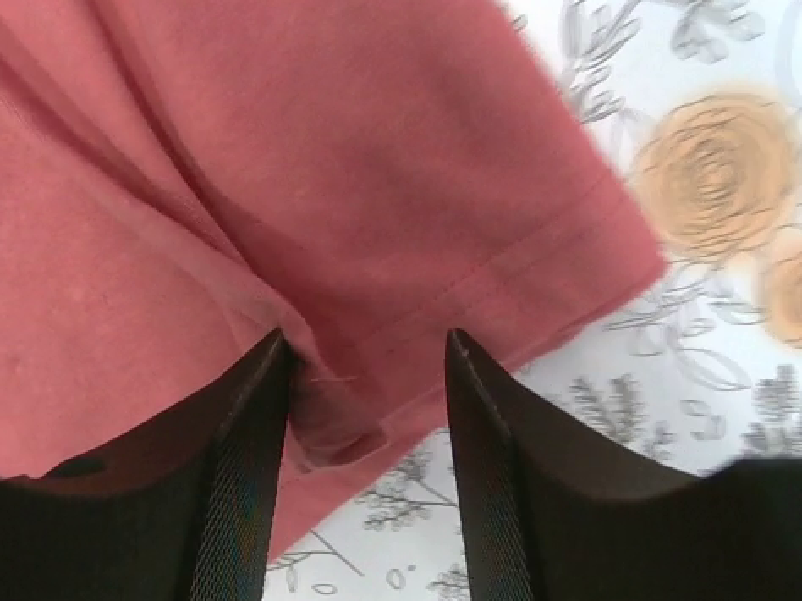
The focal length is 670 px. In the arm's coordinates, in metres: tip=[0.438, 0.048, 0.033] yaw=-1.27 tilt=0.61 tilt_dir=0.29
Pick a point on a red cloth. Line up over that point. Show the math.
Red cloth: at (175, 102)
Spot straight below the gripper: (366, 328)
Gap right in the image ≈ -0.042 m
Gap up in the image ≈ 0.053 m
Image right, in the arm's axes = (cos(yaw), sin(yaw)) = (cos(-1.27), sin(-1.27)) = (0.296, -0.955)
Image up, in the arm's axes = (-sin(yaw), cos(yaw)) = (0.955, 0.296)
Move = gap right · image right + gap up · image up = -0.042 · (0.296, -0.955) + 0.053 · (0.955, 0.296) = (0.038, 0.056) m
Goal = tip + move = (0.438, 0.048) + (0.038, 0.056) = (0.476, 0.104) m
Distance to move = √(0.038² + 0.056²) = 0.068 m
Lined up before moving (within 0.02 m)? 0.068 ≥ 0.02, so no
